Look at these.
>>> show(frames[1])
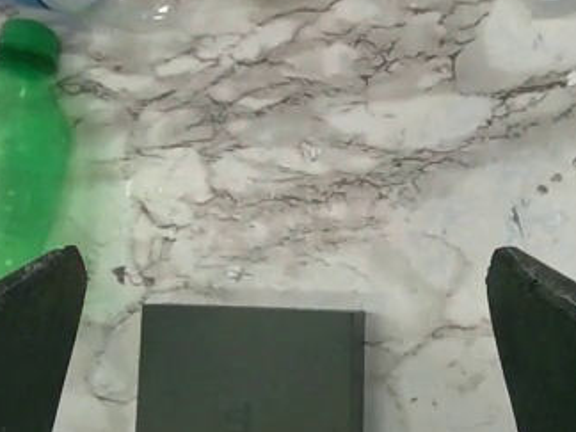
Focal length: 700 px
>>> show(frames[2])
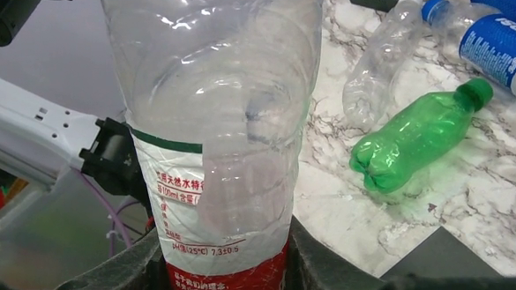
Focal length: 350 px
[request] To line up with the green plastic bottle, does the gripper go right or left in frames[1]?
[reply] left
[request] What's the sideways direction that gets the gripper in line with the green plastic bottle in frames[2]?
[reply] right
